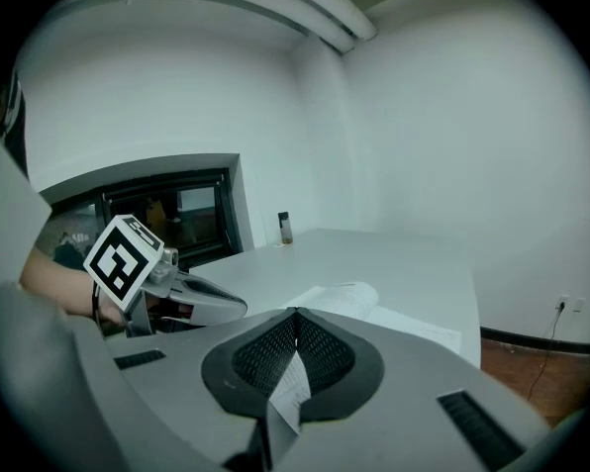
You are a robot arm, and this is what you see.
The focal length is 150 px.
The z-distance from the camera to the point at (x=305, y=234) is 1122 millimetres.
The direct distance between the point at (x=164, y=254) and the point at (x=236, y=200) works out to 939 millimetres.
Along the camera's viewing axis, the point at (x=238, y=263) is 694 millimetres out.
The depth of the point at (x=236, y=200) is 1014 millimetres.
Of the point at (x=164, y=254) and the point at (x=305, y=269), the lower depth value goes to the point at (x=164, y=254).
